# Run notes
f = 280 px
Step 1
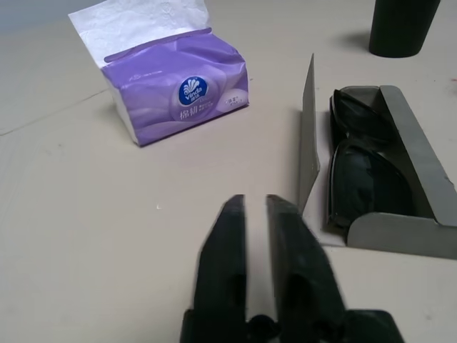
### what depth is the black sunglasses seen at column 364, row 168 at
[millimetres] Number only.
172

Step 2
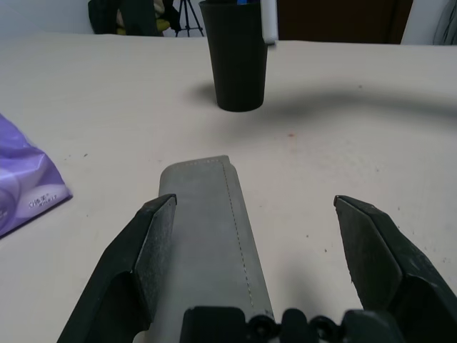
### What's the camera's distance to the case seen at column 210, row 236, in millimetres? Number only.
156

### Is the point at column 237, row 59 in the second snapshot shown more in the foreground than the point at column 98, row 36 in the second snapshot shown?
yep

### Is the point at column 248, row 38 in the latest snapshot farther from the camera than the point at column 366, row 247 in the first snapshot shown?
yep

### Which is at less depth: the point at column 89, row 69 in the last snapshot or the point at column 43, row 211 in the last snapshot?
point at column 43, row 211 in the last snapshot

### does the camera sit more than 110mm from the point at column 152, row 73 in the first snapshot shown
yep

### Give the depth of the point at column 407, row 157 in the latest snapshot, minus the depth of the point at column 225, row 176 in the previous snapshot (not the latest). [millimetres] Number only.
34

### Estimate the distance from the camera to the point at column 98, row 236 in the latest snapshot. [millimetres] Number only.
198

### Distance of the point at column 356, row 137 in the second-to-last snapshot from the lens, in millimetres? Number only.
193

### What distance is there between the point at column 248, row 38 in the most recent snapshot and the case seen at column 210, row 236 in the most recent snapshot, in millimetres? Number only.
224

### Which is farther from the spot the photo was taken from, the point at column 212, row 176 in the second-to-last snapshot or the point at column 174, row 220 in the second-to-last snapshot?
point at column 212, row 176 in the second-to-last snapshot

